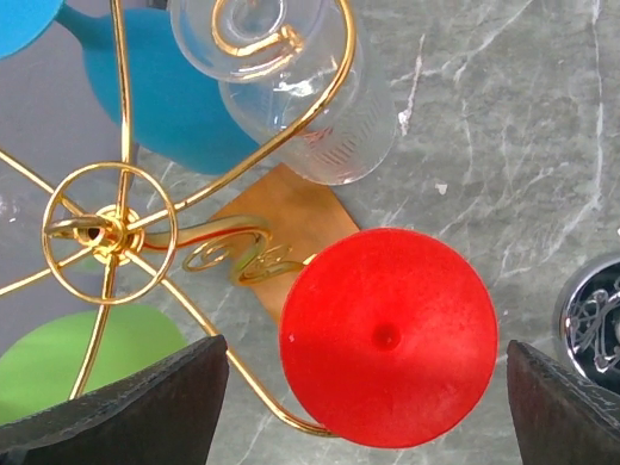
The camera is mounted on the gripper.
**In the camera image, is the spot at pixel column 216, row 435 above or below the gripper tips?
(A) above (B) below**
B

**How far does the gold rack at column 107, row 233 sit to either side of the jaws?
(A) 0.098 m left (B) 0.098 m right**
A

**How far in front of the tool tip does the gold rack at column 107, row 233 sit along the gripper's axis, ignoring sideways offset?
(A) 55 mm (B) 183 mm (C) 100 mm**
A

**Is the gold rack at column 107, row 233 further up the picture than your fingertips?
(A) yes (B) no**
A

